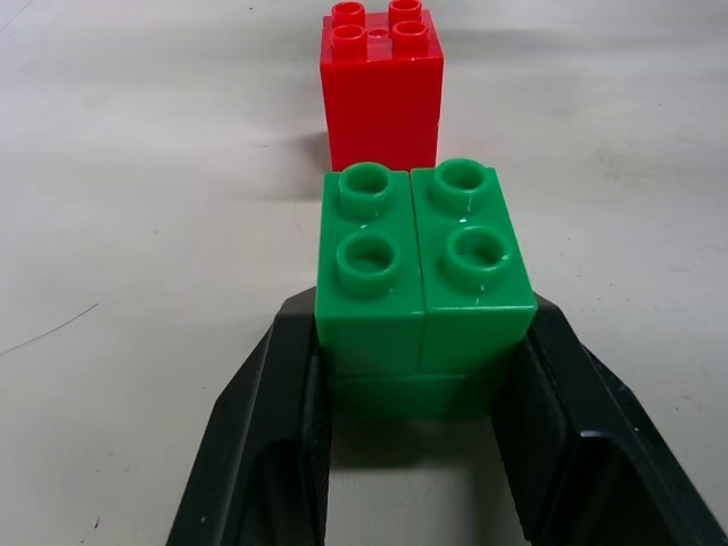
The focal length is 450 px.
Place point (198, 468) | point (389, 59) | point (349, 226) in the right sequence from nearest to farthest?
point (198, 468)
point (349, 226)
point (389, 59)

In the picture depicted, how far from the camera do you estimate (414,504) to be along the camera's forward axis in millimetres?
80

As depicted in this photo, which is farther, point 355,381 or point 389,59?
point 389,59

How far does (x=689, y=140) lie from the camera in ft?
0.51

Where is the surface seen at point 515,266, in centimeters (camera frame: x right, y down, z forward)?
(2.4, -0.1, 7.1)

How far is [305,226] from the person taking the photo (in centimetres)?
13.6

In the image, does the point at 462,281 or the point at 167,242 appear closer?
the point at 462,281

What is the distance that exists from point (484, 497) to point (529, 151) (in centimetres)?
11.8

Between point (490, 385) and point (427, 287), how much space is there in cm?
2.5

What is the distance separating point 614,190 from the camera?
0.461 ft

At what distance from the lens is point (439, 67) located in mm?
116

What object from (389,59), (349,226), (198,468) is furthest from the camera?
(389,59)

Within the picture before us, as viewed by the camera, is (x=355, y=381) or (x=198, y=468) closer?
(x=198, y=468)

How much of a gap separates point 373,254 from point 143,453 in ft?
0.21

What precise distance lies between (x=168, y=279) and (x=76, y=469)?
0.166 ft

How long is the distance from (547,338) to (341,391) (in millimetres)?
37

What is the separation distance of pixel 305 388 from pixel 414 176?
4.7 centimetres

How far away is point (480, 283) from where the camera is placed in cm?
6.7

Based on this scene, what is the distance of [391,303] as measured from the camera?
0.219ft

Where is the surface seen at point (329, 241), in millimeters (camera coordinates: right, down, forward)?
(-6, -6, 77)

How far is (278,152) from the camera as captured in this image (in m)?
0.16

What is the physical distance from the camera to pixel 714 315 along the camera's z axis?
0.349ft

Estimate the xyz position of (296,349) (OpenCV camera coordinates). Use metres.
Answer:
(-0.010, 0.011, 0.067)
